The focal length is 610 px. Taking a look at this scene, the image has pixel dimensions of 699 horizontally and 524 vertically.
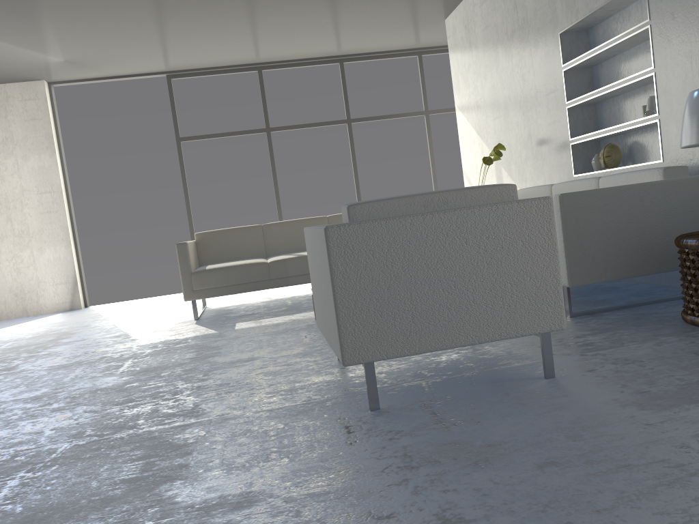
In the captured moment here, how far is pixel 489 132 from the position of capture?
18.2ft

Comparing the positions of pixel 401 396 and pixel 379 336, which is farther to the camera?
pixel 401 396

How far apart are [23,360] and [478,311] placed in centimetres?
307

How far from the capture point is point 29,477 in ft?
5.62

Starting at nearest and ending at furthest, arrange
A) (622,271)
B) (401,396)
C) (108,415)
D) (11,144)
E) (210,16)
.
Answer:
(401,396) → (108,415) → (622,271) → (210,16) → (11,144)

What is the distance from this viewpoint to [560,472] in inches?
51.9

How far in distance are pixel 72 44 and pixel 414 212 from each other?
485 cm

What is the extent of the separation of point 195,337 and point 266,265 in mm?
993

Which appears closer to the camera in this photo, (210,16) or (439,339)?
(439,339)

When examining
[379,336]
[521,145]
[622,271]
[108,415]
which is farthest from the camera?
[521,145]

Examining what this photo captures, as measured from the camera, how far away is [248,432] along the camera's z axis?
185 centimetres

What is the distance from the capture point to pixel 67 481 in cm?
165

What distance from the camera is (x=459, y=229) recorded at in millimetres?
1897

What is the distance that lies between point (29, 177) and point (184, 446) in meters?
5.76

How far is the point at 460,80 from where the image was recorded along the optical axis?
19.9 ft

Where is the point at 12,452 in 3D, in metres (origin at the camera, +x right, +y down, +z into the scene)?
(-1.09, 0.62, 1.97)

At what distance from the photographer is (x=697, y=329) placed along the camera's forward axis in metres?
2.36

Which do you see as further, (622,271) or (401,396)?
(622,271)

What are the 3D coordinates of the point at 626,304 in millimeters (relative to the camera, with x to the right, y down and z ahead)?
(1346, 207, 2937)

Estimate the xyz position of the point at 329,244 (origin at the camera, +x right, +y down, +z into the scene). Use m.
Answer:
(-0.06, -0.05, 1.84)

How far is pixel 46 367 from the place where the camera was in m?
3.41

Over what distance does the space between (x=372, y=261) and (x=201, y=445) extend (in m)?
0.75

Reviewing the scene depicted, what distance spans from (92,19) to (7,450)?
13.4ft
